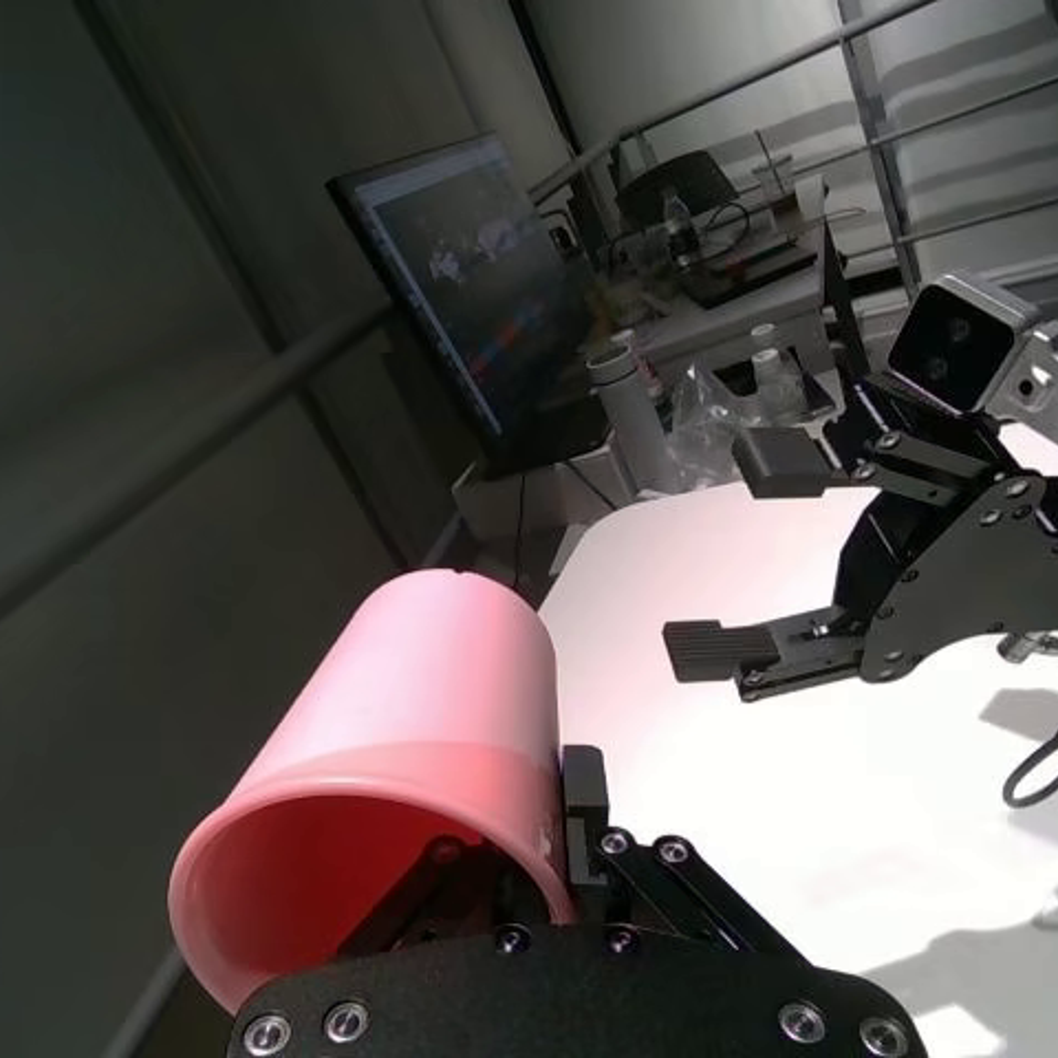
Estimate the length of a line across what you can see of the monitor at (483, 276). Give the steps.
Actual size ≈ 36.5 cm
Edges: (410, 157), (550, 384)
Size in pixels = √((550 - 410)² + (384 - 157)²) = 267 px
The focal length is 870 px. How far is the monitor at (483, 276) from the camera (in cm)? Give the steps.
Depth = focal length · actual size / size in pixels = 870 · 36.5 / 267 = 118.9 cm
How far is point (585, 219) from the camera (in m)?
2.785
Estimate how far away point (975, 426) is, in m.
0.226
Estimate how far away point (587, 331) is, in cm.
153.0
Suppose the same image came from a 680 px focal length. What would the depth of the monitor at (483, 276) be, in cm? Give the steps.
Depth = focal length · actual size / size in pixels = 680 · 36.5 / 267 = 93.0 cm
